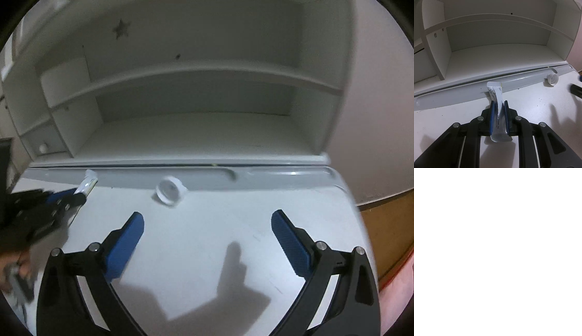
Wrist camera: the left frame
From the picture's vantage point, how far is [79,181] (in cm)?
21.5

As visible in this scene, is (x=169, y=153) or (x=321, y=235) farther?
(x=169, y=153)

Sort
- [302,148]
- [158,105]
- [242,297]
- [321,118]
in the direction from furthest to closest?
[158,105]
[302,148]
[321,118]
[242,297]

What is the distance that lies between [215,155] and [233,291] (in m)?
0.18

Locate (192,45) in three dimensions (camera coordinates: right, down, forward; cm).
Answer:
(-2.7, -22.9, 23.7)

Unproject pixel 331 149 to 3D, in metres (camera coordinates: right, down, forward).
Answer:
(0.427, -0.068, 0.428)

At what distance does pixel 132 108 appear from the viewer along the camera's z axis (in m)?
0.33

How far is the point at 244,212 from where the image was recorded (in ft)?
0.57

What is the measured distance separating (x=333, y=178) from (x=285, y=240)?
0.19m

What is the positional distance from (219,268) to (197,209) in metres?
0.07

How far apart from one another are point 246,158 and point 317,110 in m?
0.16

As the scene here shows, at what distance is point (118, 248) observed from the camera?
70 millimetres

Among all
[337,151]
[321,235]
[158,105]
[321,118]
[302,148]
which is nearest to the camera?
[321,235]

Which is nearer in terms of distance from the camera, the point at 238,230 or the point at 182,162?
the point at 238,230

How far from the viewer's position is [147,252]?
0.14 m

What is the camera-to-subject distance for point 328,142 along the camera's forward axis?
8.02 inches

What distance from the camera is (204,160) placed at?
0.775 ft

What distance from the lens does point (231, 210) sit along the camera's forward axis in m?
0.18

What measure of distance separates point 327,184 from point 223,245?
0.591ft

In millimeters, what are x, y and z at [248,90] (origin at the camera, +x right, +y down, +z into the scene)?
(87, -161, 301)

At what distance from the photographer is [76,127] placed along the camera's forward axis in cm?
26.9

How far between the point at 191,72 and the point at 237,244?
0.19 meters

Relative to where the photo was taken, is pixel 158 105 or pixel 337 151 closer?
pixel 158 105
